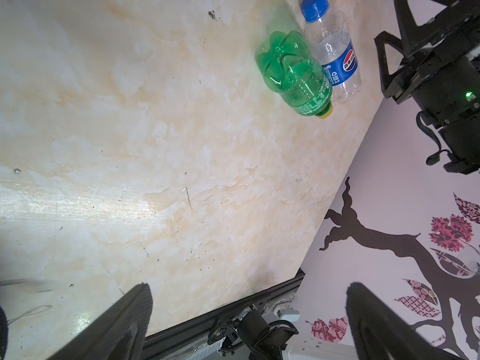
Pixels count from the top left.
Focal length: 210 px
Turned upside down, would this picture show the blue-capped bottle at pixel (x=327, y=27) on the gripper's right? No
If the green plastic bottle at pixel (x=288, y=65) switched sides relative to the gripper, would it end up on the camera's right? No
